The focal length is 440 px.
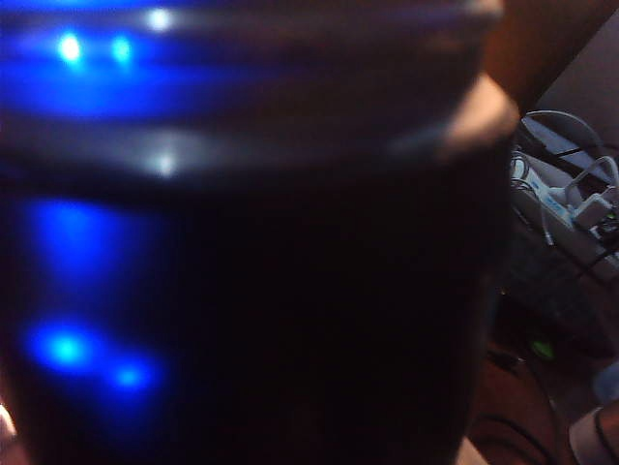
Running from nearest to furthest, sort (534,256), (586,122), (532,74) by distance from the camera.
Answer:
(532,74) → (534,256) → (586,122)

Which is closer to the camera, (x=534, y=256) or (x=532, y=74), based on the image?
(x=532, y=74)

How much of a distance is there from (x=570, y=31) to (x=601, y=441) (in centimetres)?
32.4

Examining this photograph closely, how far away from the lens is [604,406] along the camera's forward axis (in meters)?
0.34

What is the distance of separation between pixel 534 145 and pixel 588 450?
708 mm

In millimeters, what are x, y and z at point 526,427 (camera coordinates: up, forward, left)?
(-148, 333, -159)

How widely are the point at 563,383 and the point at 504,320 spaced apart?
0.247 feet

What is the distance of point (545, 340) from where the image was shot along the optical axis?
1.348 feet

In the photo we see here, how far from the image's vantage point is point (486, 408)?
32.6cm

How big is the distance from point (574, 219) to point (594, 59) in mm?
444

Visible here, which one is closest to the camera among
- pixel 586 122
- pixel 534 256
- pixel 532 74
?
pixel 532 74

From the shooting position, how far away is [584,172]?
0.67 m

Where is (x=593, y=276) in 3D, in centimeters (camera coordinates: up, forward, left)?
(-6.4, 62.0, -39.0)

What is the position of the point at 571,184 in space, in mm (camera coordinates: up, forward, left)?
(71, 677, -392)

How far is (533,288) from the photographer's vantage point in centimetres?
42.6

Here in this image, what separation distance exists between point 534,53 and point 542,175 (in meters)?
0.41

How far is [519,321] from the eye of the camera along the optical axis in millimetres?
402

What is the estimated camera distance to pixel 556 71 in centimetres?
38.7

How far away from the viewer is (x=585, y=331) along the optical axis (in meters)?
0.42

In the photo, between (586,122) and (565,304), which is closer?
(565,304)

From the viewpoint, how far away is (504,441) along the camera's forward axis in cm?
31.1

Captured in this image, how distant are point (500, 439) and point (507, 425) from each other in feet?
0.06
